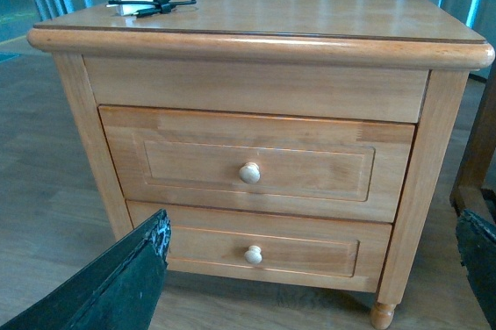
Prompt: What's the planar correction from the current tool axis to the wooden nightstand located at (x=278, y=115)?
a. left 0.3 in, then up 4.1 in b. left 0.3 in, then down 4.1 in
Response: b

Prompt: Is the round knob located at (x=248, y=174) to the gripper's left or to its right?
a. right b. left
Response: b

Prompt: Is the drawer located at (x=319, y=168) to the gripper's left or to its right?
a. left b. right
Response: b

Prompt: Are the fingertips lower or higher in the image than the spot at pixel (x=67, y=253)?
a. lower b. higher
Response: b

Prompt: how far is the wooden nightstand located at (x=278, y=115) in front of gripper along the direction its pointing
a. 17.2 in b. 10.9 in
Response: b

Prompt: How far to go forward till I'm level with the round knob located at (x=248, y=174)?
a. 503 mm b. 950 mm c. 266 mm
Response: c

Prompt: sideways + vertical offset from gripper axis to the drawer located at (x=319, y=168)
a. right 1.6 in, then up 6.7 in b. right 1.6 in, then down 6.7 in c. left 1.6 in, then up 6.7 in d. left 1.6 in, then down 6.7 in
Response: b

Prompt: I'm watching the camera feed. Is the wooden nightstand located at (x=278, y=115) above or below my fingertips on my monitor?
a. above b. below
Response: a

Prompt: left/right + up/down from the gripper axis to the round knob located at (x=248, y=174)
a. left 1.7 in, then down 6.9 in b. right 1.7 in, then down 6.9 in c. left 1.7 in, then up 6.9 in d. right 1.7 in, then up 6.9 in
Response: a

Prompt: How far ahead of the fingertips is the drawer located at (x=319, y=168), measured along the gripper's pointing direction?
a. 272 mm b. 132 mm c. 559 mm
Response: a

